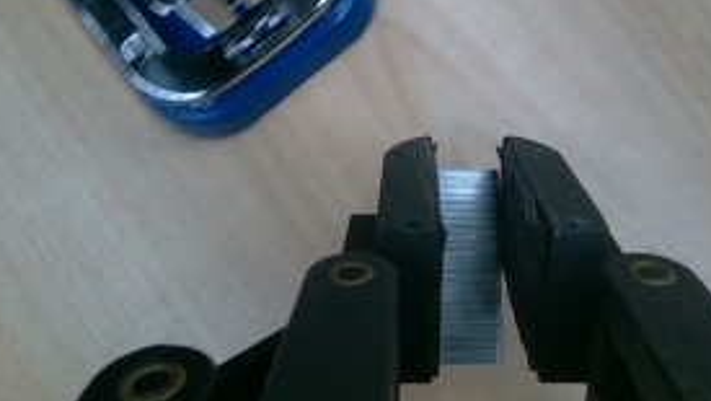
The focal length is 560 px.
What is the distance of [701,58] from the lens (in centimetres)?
11.8

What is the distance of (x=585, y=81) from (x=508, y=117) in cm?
2.0

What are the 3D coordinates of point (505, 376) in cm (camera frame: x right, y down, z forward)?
(3.3, 3.8, 12.2)

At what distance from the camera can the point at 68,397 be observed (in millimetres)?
136

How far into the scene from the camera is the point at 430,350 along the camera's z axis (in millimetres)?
80

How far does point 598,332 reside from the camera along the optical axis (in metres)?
0.072

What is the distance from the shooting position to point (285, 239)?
0.424 feet

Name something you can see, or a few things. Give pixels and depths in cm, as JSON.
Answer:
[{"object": "staple strip", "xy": [471, 275], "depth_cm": 9.6}]

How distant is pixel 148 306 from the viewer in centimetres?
13.3

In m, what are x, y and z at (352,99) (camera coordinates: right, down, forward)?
(0.000, -0.023, 0.129)

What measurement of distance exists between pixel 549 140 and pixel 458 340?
0.173ft

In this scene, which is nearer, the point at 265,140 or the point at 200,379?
the point at 200,379

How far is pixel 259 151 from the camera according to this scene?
0.430 ft

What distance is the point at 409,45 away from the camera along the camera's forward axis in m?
0.127

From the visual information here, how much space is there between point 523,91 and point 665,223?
43 millimetres

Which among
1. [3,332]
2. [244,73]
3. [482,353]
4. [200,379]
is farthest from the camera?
[3,332]

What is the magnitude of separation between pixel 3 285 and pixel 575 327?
0.125 meters

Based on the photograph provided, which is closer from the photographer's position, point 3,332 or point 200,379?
point 200,379
